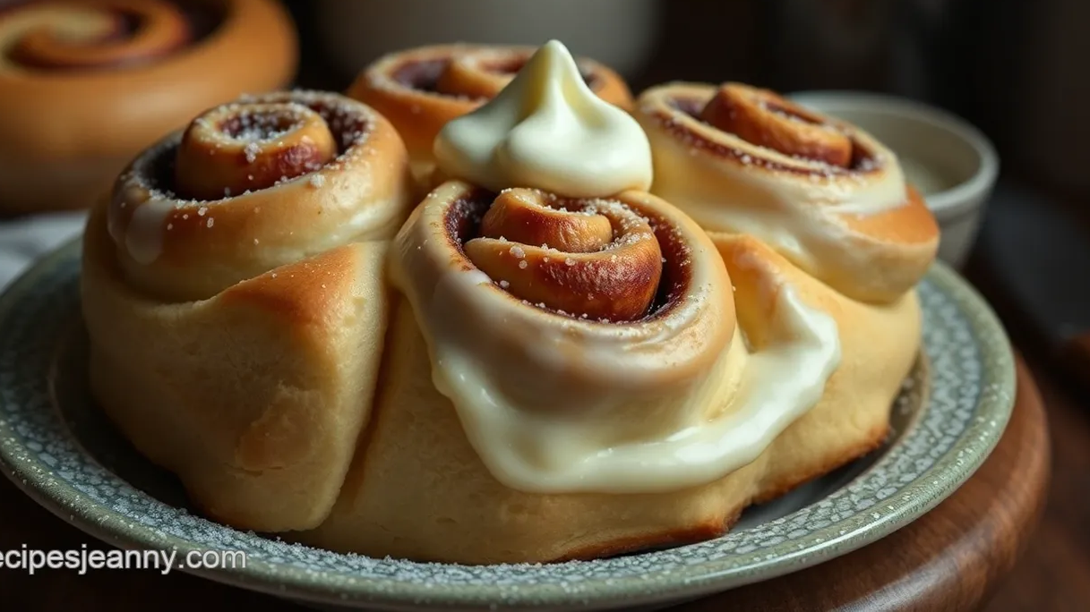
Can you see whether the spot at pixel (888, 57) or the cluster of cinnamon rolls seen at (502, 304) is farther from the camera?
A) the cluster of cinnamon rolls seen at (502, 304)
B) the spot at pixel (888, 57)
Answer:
B) the spot at pixel (888, 57)
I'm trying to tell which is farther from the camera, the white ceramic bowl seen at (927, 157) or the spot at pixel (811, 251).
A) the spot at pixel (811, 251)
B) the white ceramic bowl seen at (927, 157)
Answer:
B) the white ceramic bowl seen at (927, 157)
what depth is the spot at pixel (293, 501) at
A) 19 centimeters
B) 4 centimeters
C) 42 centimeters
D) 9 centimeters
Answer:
C) 42 centimeters
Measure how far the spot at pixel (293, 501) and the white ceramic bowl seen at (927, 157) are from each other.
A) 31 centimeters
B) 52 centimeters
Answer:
A) 31 centimeters
